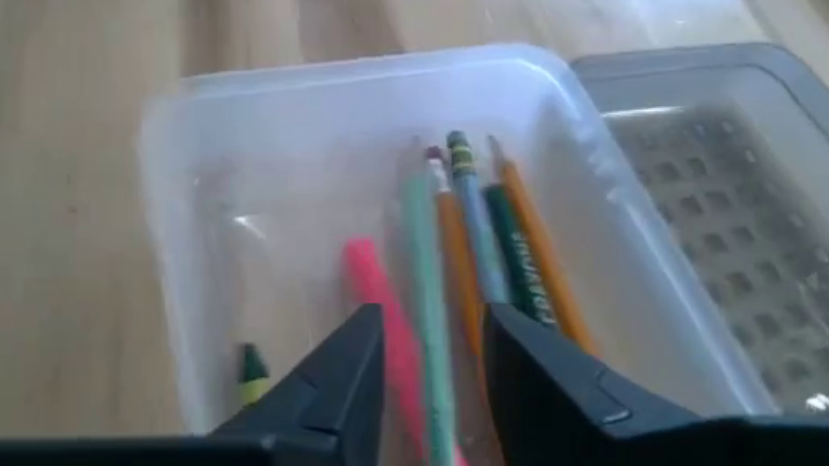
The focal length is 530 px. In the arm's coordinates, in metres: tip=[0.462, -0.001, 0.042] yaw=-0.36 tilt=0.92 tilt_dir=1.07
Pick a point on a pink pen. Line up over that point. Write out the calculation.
Pink pen: at (399, 347)
Where the gripper would land: (393, 378)
Gap right in the image ≈ 0.001 m
Gap up in the image ≈ 0.009 m
Image right, in the arm's axes = (cos(yaw), sin(yaw)) = (cos(-0.36), sin(-0.36)) = (0.936, -0.352)
Image up, in the arm's axes = (-sin(yaw), cos(yaw)) = (0.352, 0.936)
Move = gap right × image right + gap up × image up = 0.001 × (0.936, -0.352) + 0.009 × (0.352, 0.936) = (0.004, 0.008) m
Target = tip + move = (0.462, -0.001) + (0.004, 0.008) = (0.466, 0.007) m
Distance to move = √(0.004² + 0.008²) = 0.009 m
Lined up before moving (within 0.02 m)? 0.009 < 0.02, so yes
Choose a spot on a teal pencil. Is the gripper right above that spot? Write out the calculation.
Teal pencil: at (426, 305)
Where the gripper would land: (393, 378)
Gap right in the image ≈ 0.010 m
Gap up in the image ≈ 0.023 m
Image right, in the arm's axes = (cos(yaw), sin(yaw)) = (cos(-0.36), sin(-0.36)) = (0.936, -0.352)
Image up, in the arm's axes = (-sin(yaw), cos(yaw)) = (0.352, 0.936)
Move = gap right × image right + gap up × image up = 0.010 × (0.936, -0.352) + 0.023 × (0.352, 0.936) = (0.017, 0.018) m
Target = tip + move = (0.462, -0.001) + (0.017, 0.018) = (0.479, 0.017) m
Distance to move = √(0.017² + 0.018²) = 0.025 m
Lined up (within 0.02 m)? 0.025 ≥ 0.02, so no
